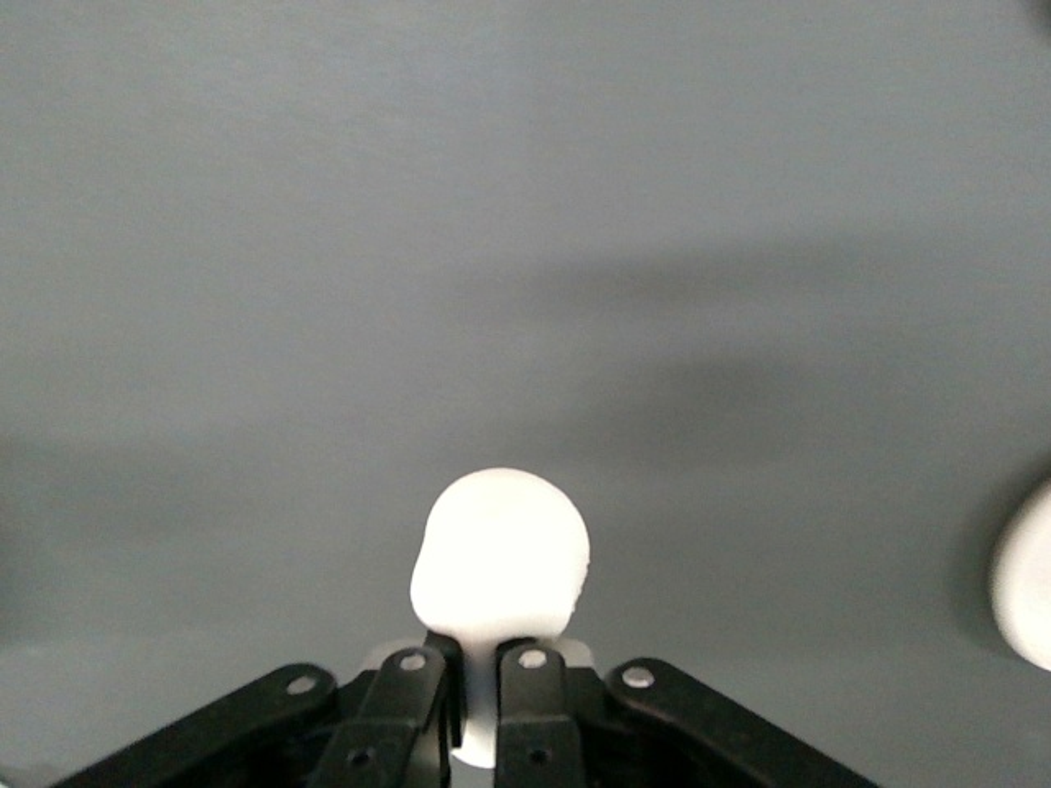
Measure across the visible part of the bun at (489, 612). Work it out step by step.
Physical size ~ 3.0 cm
Endpoints: (412, 574), (540, 638)
Size in pixels = sqrt((540 - 412)**2 + (638 - 574)**2) = 143 px
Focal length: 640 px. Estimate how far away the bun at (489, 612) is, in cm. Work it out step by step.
Depth = focal length * physical size / size in pixels = 640 * 3.0 / 143 = 13.4 cm
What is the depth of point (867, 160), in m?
0.342
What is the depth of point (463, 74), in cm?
31.9
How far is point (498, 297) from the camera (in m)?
0.363
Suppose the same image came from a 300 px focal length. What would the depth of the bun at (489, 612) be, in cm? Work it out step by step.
Depth = focal length * physical size / size in pixels = 300 * 3.0 / 143 = 6.3 cm
